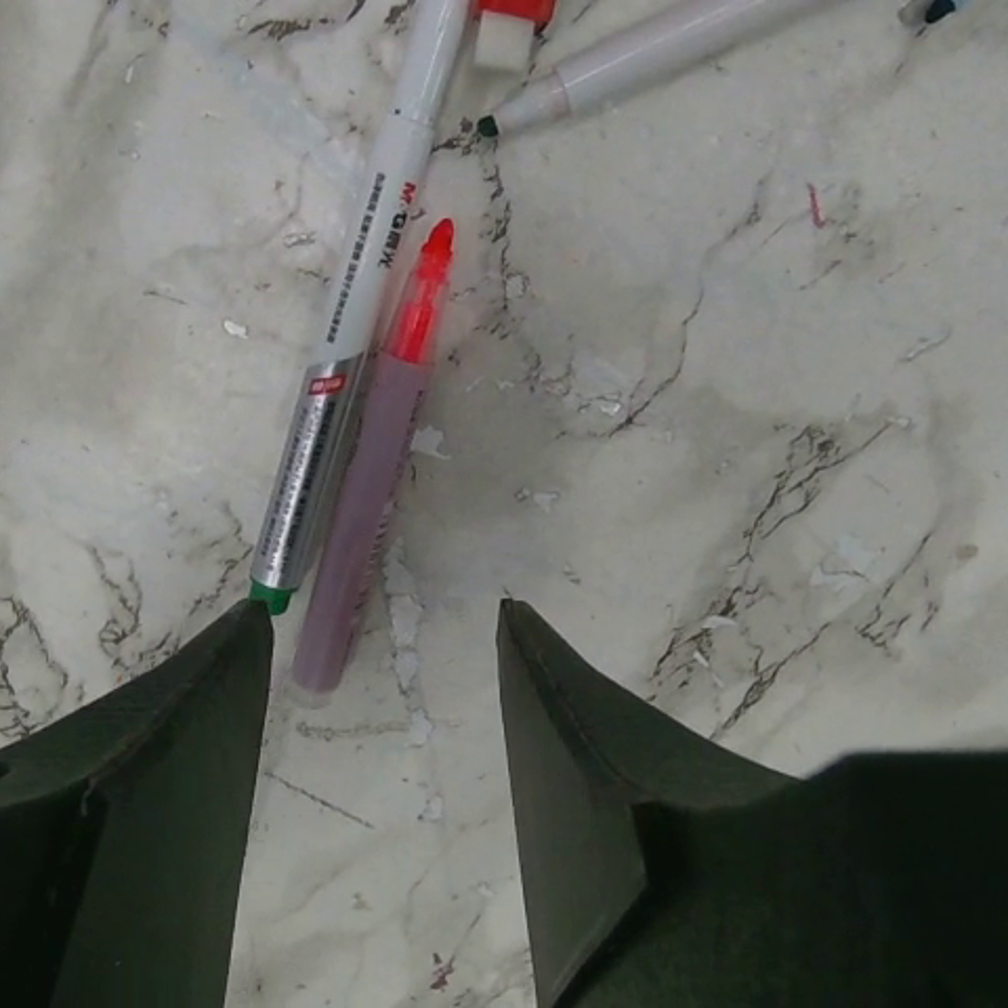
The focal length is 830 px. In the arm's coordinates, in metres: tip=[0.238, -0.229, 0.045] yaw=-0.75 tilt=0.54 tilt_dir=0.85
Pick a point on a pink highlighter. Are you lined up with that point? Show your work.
Pink highlighter: at (404, 366)
Going straight down, the gripper lands at: (394, 553)
Offset right in the picture ≈ 0.004 m
Offset up in the picture ≈ 0.042 m
Picture right, in the arm's axes = (cos(yaw), sin(yaw)) = (cos(-0.75), sin(-0.75)) = (0.732, -0.682)
Picture up, in the arm's axes = (-sin(yaw), cos(yaw)) = (0.682, 0.732)
Move = offset right · picture right + offset up · picture up = 0.004 · (0.732, -0.682) + 0.042 · (0.682, 0.732) = (0.032, 0.028) m
Target = tip + move = (0.238, -0.229) + (0.032, 0.028) = (0.270, -0.201) m
Length of the move = √(0.032² + 0.028²) = 0.043 m
Lined up (within 0.02 m)? 0.043 ≥ 0.02, so no
